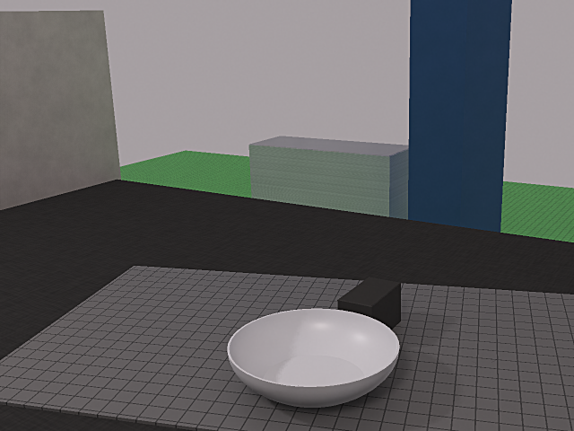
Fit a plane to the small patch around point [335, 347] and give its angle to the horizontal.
36°
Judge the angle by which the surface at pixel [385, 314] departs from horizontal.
90°
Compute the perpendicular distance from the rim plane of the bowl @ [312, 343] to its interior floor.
1.4 inches
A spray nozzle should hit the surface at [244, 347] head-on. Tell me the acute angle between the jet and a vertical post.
56°
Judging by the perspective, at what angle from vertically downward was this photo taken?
74°
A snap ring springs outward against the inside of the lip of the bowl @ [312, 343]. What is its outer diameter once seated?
5.9 inches
